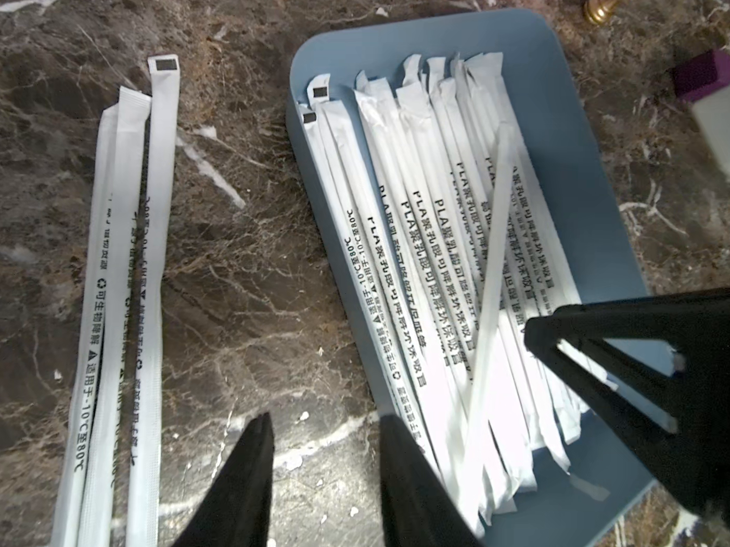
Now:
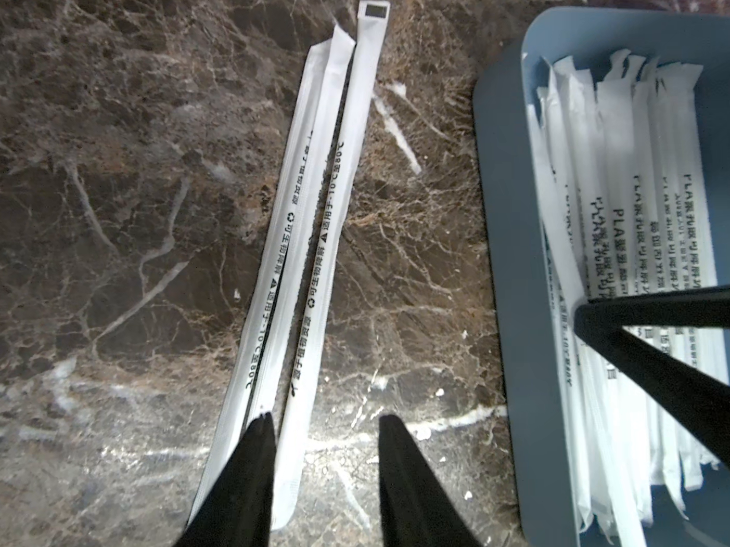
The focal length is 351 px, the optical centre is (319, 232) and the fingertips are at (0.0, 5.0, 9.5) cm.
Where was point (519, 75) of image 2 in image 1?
[293, 102]
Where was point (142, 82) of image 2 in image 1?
out of view
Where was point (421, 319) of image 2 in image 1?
[271, 348]
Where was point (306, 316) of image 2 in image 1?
[136, 379]
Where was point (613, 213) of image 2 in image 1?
[434, 205]
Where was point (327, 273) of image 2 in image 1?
[153, 329]
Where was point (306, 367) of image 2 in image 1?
[144, 431]
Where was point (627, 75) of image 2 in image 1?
[431, 75]
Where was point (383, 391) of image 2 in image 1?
[242, 431]
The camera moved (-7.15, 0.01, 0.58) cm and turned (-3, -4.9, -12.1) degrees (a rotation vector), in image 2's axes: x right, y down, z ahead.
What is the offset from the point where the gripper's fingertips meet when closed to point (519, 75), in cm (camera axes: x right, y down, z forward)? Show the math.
In image 1: (293, 102)
Lens distortion: small
Corrected for the turn = (293, 102) rotated by (3, 4.9, 12.1) degrees = (353, 81)
Parallax in x = 353 − 519 = -166 px
Pixels from centre = 353 − 319 = 34 px
Depth = (focal length × move right − pixels from centre × move ahead) / parallax = (351 × (-7.15) − 34 × 0.58) / (-166) = (-2509.65 − 19.72) / (-166) = -2529.37 / (-166) = 15.2 cm
Right of the camera ≈ 8.7 cm
Down from the camera ≈ -6.4 cm
From the fingertips = (right, down, depth) − fingertips = (8.7, -6.4, 15.2) − (0.0, 5.0, 9.5) = (8.7, -11.4, 5.7) cm
Would the fingertips close on that exact spot? no
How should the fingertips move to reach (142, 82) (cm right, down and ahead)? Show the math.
In image 1: out of view, so can't triangulate
Depth ≈ 15.1 cm
Right of the camera ≈ -7.6 cm
Down from the camera ≈ -6.1 cm
From the fingertips = (right, down, depth) − fingertips = (-7.6, -6.1, 15.1) − (0.0, 5.0, 9.5) = (-7.6, -11.1, 5.6) cm
Would the fingertips close on that exact spot? no
